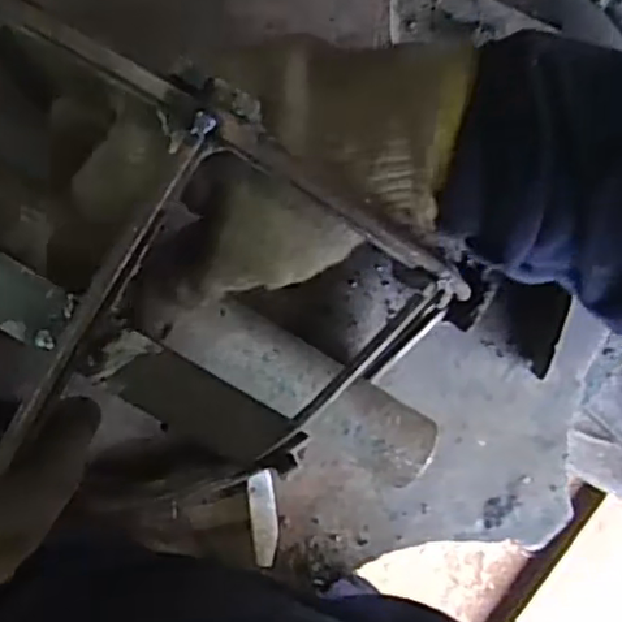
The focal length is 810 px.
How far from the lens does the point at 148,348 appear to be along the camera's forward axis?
0.269 m

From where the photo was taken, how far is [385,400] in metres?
0.351

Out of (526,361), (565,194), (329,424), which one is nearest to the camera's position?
(565,194)

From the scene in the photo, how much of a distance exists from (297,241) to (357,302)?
11.1cm

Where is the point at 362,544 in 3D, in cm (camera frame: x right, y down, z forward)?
(2.3, 11.1, 40.1)

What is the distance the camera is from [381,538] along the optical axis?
1.319ft

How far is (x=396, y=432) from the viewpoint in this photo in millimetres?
343

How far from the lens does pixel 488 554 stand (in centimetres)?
138.4

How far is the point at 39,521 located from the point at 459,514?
199 mm

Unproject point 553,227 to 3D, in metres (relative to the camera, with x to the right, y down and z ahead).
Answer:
(0.075, -0.027, 0.269)

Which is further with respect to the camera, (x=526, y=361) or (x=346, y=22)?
(x=526, y=361)

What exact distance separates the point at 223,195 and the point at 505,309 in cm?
17.1

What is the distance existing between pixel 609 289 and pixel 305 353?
115 mm

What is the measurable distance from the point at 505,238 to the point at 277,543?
19.5 centimetres

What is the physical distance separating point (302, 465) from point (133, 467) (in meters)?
0.080

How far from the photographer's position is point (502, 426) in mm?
398

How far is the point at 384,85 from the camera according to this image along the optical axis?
26.5 centimetres

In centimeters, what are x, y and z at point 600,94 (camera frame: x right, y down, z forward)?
(8.7, -6.7, 26.0)

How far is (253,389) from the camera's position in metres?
0.327

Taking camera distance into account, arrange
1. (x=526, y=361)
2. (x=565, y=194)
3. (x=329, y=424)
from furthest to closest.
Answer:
(x=526, y=361)
(x=329, y=424)
(x=565, y=194)

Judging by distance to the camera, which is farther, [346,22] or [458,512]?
[458,512]

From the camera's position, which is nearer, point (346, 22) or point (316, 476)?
point (346, 22)

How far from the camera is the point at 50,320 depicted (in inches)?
10.37
